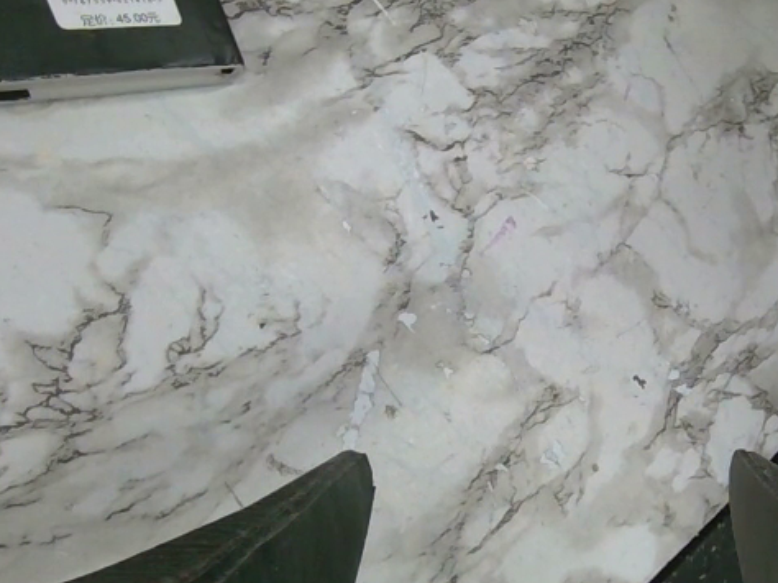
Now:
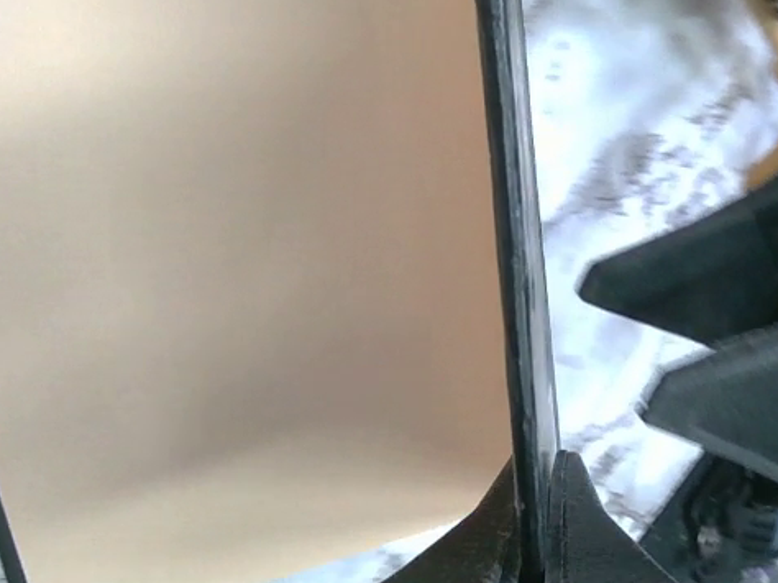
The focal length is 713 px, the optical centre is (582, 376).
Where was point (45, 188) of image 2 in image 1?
[308, 65]
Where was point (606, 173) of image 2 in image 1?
[729, 100]
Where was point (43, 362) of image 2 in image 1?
[305, 178]
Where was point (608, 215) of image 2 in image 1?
[733, 137]
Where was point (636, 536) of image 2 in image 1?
out of view
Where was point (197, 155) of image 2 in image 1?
[401, 53]
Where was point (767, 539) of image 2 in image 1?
out of view
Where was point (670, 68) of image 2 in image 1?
out of view
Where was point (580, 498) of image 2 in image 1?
on the gripper
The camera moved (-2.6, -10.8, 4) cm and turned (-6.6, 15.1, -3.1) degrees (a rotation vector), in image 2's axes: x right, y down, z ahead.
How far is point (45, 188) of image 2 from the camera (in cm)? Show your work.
Same point in image 1: (308, 65)
Lens distortion: too large to triangulate
Depth by eye ≈ 18.1 cm
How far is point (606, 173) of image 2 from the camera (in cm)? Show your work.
Same point in image 1: (729, 100)
Lens distortion: small
Corrected for the turn = (729, 100) rotated by (6.6, -15.1, 3.1) degrees = (559, 12)
Disparity in y = 12 − 173 = -161 px
Pixels from centre = 12 − 376 = -364 px
Depth = (focal length × move down − pixels from centre × move ahead) / disparity = (713 × (-10.8) − (-364) × 4) / (-161) = (-7700.4 − (-1456)) / (-161) = -6244.4 / (-161) = 38.8 cm
